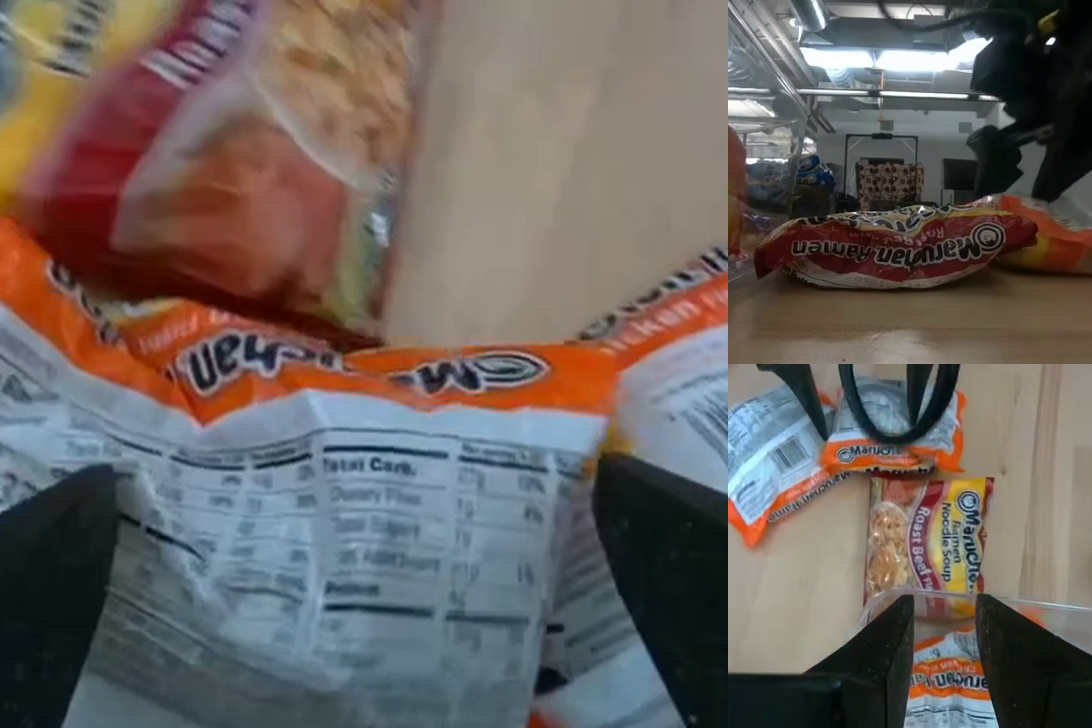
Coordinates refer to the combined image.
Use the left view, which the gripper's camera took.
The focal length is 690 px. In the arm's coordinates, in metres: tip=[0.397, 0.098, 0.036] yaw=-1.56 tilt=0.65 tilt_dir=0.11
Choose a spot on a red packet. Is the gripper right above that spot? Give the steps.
Red packet: at (231, 150)
Spot straight below the gripper: (355, 495)
Offset right in the picture ≈ -0.023 m
Offset up in the picture ≈ 0.073 m
Picture right, in the arm's axes = (cos(yaw), sin(yaw)) = (cos(-1.56), sin(-1.56)) = (0.011, -1.000)
Picture up, in the arm's axes = (-sin(yaw), cos(yaw)) = (1.000, 0.011)
Move = offset right · picture right + offset up · picture up = -0.023 · (0.011, -1.000) + 0.073 · (1.000, 0.011) = (0.073, 0.024) m
Goal = tip + move = (0.397, 0.098) + (0.073, 0.024) = (0.470, 0.122) m
Distance to move = √(0.073² + 0.024²) = 0.077 m
Lined up (within 0.02 m)? 0.077 ≥ 0.02, so no
